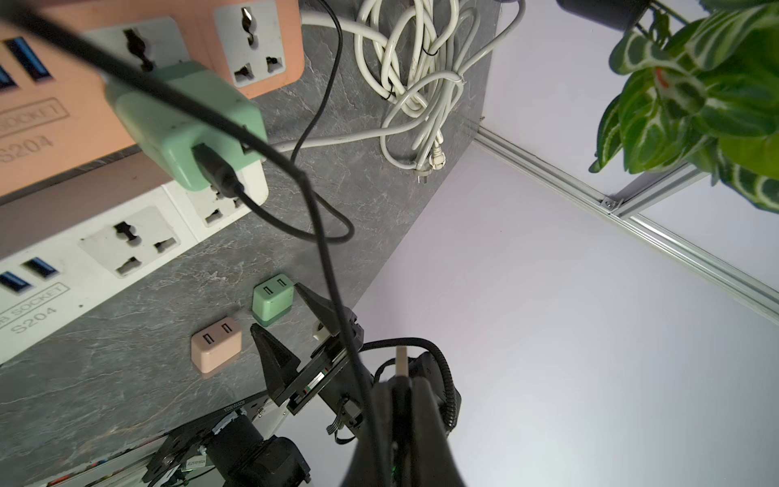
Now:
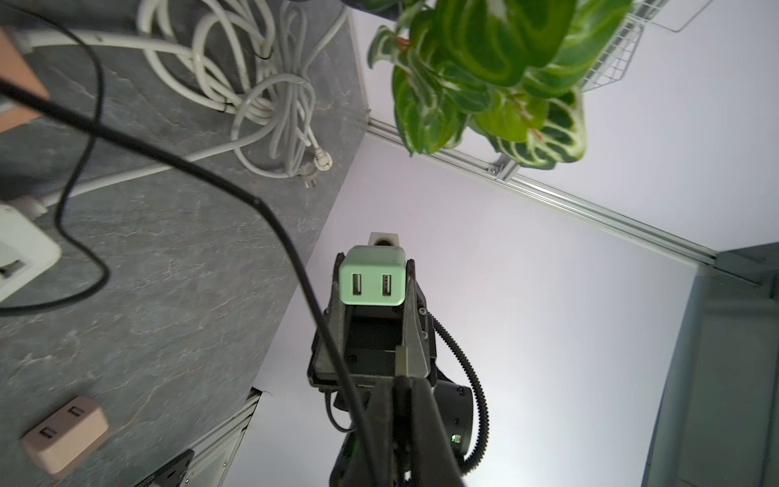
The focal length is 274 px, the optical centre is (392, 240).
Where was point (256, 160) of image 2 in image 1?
[390, 149]
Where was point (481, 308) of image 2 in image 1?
[563, 349]
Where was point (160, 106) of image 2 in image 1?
[347, 87]
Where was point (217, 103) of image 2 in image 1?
[385, 91]
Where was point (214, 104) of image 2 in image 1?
[383, 91]
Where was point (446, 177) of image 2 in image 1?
[549, 200]
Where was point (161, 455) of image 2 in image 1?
[252, 386]
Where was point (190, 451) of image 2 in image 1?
[269, 391]
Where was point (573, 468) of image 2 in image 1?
out of view
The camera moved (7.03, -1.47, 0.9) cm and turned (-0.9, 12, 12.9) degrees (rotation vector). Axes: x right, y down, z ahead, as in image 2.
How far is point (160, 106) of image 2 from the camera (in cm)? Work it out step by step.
Same point in image 1: (347, 87)
Lens distortion: small, but non-square pixels can throw off triangulation
Depth by eye ~ 22.5 cm
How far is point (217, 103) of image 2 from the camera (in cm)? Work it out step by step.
Same point in image 1: (385, 91)
Lens distortion: small, but non-square pixels can throw off triangulation
Depth by eye ~ 26.3 cm
